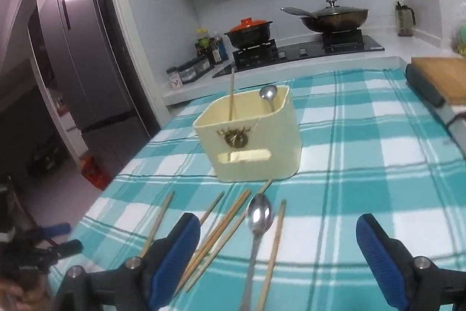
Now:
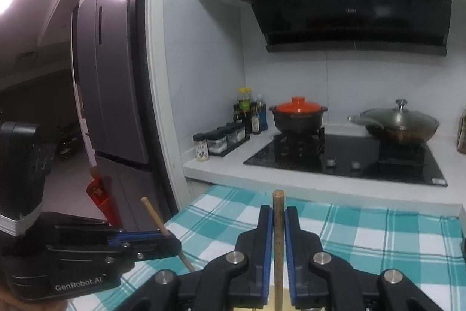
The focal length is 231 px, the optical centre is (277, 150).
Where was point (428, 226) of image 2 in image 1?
[372, 76]
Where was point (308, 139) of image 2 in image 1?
[262, 49]
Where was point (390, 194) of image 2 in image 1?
[334, 60]
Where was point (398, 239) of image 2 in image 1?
[347, 85]
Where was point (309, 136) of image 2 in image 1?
[262, 44]
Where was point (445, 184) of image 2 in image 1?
[383, 48]
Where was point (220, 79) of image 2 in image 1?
[179, 26]
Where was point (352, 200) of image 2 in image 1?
[303, 72]
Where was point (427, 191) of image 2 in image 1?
[366, 54]
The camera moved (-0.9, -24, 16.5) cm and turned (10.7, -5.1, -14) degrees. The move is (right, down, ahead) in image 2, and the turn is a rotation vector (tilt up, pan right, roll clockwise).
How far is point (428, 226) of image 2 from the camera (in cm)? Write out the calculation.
Same point in image 1: (372, 76)
Lens distortion: too large to triangulate
Depth by eye ≈ 51.9 cm
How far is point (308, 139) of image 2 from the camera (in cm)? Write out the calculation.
Same point in image 1: (262, 49)
Lens distortion: too large to triangulate
Depth by eye ≈ 95.0 cm
